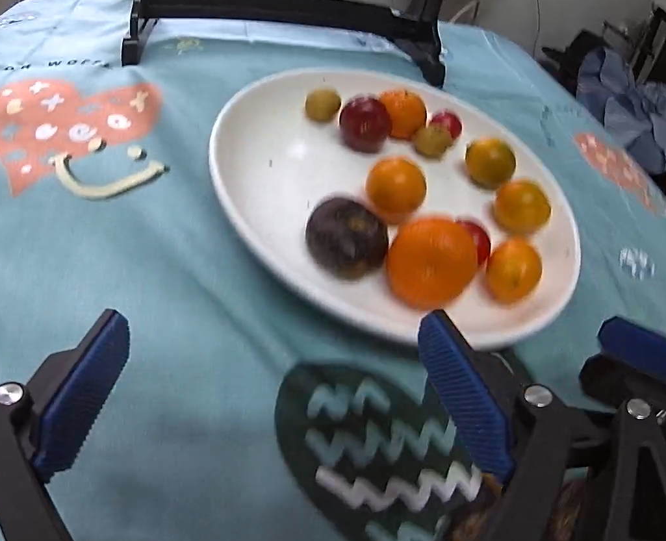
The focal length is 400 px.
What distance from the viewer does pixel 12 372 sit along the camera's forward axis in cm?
13.3

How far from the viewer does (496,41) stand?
1.945 feet

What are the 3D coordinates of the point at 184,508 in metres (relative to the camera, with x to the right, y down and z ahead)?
(-0.053, 0.097, 0.130)

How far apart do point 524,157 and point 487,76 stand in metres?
0.248

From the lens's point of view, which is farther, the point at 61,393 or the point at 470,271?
the point at 470,271

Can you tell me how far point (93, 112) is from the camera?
0.802 feet

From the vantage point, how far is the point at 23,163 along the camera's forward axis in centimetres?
19.7

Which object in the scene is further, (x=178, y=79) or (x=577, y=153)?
(x=577, y=153)

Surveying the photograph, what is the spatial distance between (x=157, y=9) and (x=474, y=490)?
492 mm

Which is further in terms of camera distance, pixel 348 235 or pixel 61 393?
pixel 348 235

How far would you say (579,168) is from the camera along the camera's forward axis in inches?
14.16

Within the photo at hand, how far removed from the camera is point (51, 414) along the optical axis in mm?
64

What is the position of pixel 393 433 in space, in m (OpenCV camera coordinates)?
(0.029, 0.076, 0.173)

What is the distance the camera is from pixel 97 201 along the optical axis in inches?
7.99

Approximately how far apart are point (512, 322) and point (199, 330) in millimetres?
160

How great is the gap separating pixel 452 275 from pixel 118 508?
0.178 m

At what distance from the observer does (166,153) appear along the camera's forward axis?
0.241 metres

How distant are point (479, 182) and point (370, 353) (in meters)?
0.172

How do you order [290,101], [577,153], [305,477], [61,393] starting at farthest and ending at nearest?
[577,153] → [290,101] → [305,477] → [61,393]

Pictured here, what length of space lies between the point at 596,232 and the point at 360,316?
0.853 feet

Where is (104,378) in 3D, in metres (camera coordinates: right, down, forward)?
(-0.059, 0.031, 0.091)

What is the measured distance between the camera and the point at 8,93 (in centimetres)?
21.9

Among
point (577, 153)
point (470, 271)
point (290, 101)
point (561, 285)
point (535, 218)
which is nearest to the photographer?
point (470, 271)
